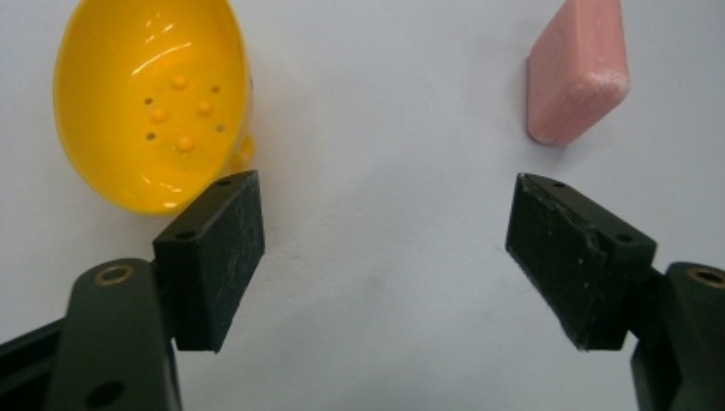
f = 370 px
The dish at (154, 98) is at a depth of 7 inches.
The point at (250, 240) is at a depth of 4 inches.
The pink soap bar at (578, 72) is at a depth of 7 inches.
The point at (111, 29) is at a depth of 7 inches.
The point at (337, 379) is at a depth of 6 inches.
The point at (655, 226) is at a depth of 8 inches.
